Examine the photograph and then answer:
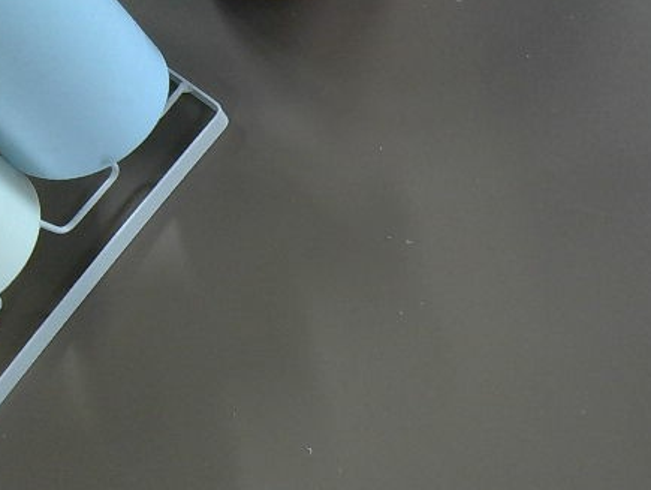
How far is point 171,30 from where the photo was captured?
0.401 meters

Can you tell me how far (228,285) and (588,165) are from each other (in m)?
0.192

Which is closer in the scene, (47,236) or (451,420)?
(451,420)

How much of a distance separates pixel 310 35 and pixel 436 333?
17.7cm

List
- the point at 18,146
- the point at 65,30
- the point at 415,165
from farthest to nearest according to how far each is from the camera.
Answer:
the point at 415,165
the point at 18,146
the point at 65,30

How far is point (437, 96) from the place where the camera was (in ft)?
1.204

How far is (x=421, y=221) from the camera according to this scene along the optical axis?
1.150 feet

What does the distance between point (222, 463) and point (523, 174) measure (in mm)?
206

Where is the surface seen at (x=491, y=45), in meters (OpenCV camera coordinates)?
(0.088, -0.106, 0.370)

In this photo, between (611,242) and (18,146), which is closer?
(18,146)

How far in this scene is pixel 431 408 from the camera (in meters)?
0.325

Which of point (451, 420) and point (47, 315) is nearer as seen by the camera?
point (451, 420)

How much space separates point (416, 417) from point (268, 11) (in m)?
0.234

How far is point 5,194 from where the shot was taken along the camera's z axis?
0.905 feet

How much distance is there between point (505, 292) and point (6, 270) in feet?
0.714

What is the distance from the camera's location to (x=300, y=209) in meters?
0.362

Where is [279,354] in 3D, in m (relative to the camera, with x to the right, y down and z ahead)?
(-0.023, 0.054, 0.343)

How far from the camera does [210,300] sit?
1.168 feet

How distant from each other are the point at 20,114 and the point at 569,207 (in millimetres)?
245

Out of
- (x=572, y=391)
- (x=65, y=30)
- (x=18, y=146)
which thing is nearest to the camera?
(x=65, y=30)

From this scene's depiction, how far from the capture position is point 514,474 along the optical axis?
1.023 feet

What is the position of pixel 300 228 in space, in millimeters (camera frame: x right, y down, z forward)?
(-13, -8, 359)

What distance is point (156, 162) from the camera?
37.9 centimetres
